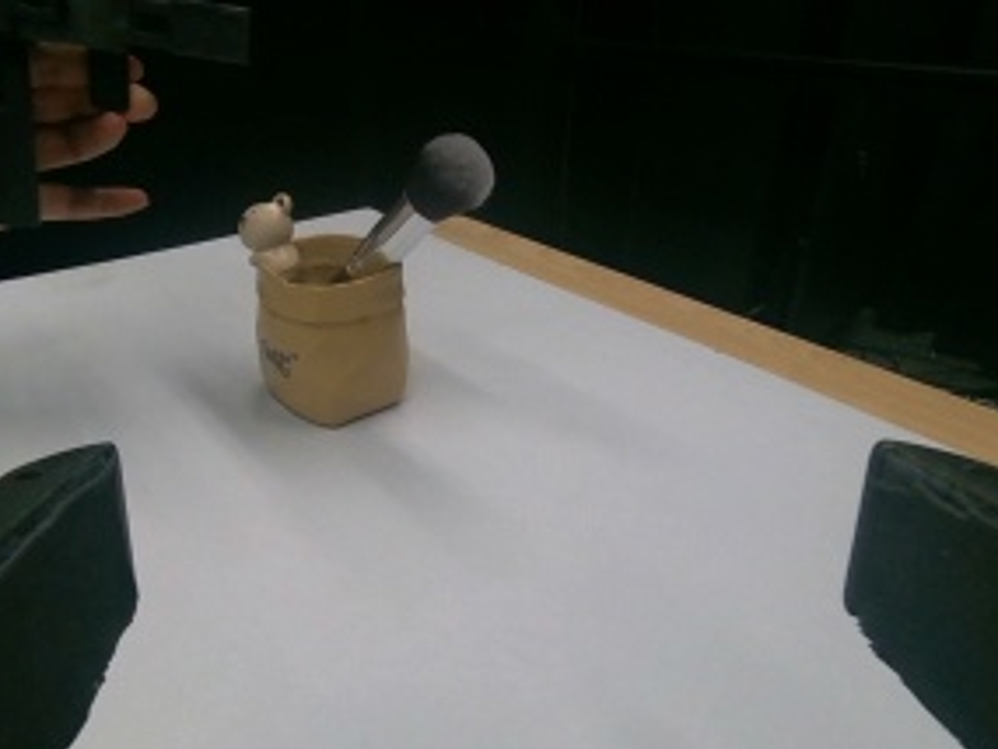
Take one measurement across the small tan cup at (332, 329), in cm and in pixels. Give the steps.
Real size ≈ 7.6 cm
Opposite edges: (257, 337), (403, 323)
Apparent size = √((403 - 257)² + (337 - 323)²) = 147 px
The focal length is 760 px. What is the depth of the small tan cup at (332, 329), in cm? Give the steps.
Distance from the camera = focal length × real size / apparent size = 760 × 7.6 / 147 = 39.3 cm
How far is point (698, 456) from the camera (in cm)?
36.3
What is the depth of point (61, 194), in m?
0.38
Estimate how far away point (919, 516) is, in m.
0.07
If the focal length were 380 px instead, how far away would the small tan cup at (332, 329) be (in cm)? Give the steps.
Distance from the camera = focal length × real size / apparent size = 380 × 7.6 / 147 = 19.6 cm
